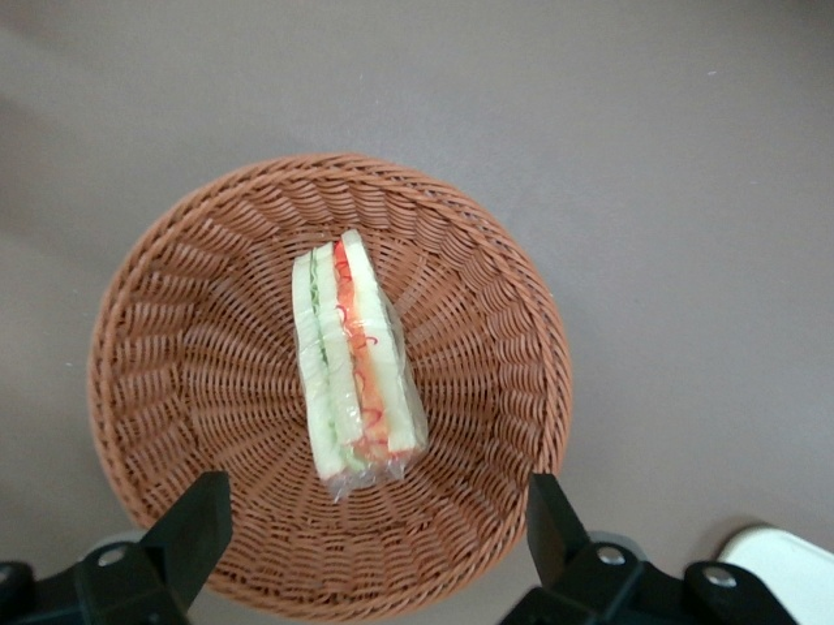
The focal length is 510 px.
Prompt: how far is the basket @ 171,274 away from the gripper tips
Response: About 0.22 m

Prompt: how far is the sandwich @ 356,363 away from the gripper tips
Response: About 0.10 m

